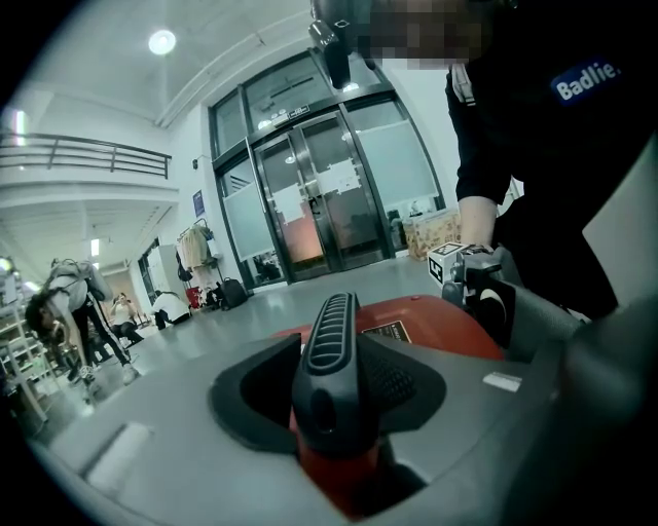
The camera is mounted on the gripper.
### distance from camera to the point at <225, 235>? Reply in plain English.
Somewhere near 2.49 meters.

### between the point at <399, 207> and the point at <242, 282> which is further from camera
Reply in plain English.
I think the point at <242, 282>.

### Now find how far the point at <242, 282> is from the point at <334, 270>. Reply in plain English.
Around 1.71 meters, point to point.

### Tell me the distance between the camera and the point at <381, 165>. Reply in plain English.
The depth is 1.94 meters.

